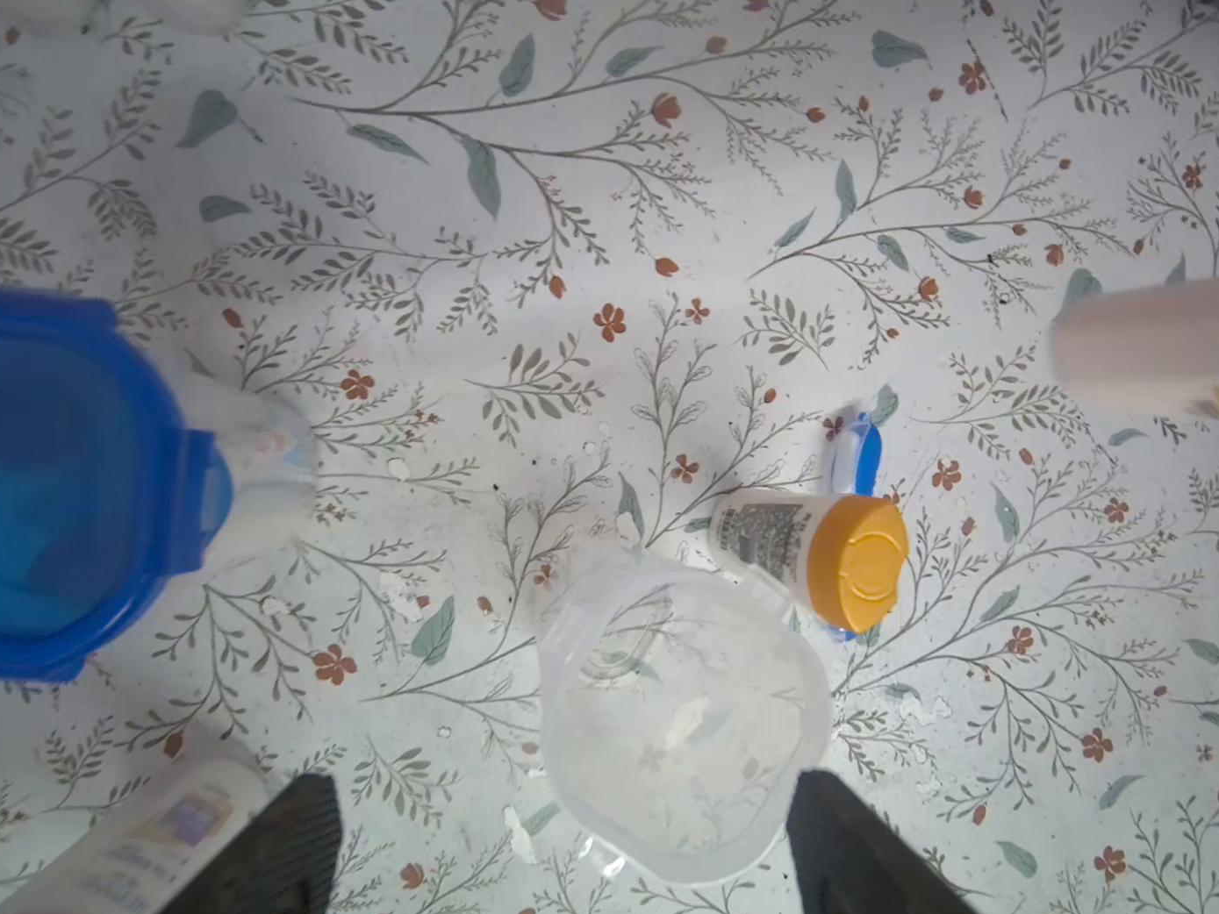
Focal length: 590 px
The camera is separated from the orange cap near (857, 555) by 19.1 centimetres.
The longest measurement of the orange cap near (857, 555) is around 4.1 centimetres.
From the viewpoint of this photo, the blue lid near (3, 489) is 13.9 centimetres away.
